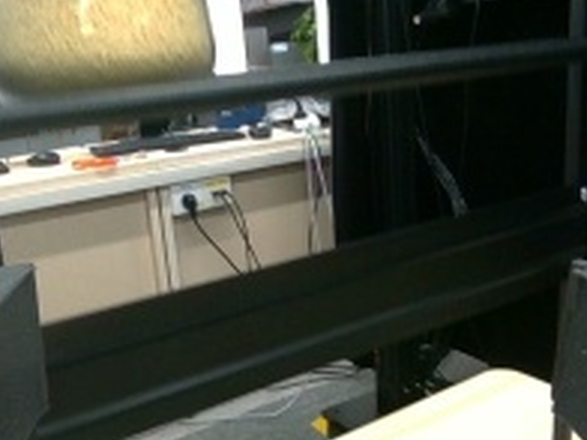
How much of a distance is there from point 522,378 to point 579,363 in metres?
0.56

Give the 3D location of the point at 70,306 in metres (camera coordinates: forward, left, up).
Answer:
(1.450, 0.513, -0.200)

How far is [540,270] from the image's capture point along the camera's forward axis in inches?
15.67

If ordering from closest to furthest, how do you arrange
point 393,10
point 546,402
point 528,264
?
point 528,264, point 546,402, point 393,10

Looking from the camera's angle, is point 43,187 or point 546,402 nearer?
point 546,402

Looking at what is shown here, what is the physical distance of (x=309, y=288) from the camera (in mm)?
308

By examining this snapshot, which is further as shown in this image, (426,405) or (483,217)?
(426,405)

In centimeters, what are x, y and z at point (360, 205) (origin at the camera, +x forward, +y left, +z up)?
(149.5, -14.9, 3.2)

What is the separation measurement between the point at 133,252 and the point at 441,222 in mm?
1255

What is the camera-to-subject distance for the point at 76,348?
0.823 ft

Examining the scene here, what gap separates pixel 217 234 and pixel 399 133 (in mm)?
529

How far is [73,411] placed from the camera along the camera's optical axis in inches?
10.03

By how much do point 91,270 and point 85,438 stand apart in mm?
1264

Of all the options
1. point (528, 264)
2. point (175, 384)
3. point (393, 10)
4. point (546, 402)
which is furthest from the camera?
point (393, 10)

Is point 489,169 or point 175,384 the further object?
point 489,169

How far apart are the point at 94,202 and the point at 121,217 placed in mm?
74

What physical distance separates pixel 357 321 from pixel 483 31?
3.475ft

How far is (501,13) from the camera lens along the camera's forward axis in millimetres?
1221

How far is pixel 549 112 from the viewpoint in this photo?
120.9 centimetres

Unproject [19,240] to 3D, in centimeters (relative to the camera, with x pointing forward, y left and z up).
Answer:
(136.4, 59.4, -4.6)

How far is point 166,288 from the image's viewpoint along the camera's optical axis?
1.57 metres

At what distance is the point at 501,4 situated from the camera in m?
1.22

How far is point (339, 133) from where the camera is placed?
1.43 m
